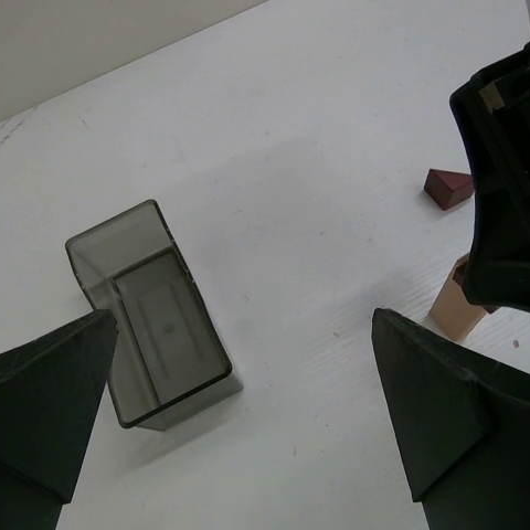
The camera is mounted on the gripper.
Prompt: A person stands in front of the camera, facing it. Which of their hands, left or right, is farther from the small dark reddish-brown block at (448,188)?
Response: Right

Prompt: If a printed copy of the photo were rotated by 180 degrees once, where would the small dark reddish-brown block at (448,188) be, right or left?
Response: Left

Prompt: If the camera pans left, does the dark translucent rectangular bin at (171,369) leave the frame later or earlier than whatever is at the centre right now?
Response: Later

